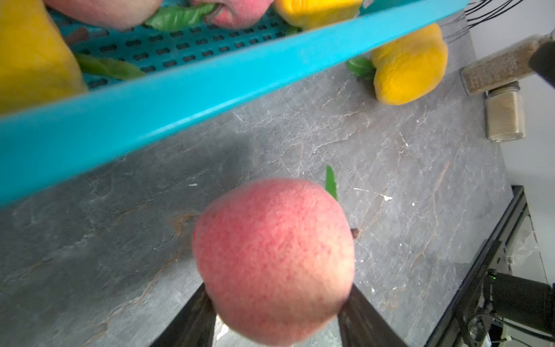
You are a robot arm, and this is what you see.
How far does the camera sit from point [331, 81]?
21.5 centimetres
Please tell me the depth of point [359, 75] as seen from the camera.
23.5 centimetres
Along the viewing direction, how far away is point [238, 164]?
16.0 centimetres
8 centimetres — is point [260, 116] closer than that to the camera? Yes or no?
no
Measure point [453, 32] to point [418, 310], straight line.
45.7 centimetres
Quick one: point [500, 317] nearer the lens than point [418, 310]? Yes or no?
no
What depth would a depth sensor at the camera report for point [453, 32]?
36.7 centimetres
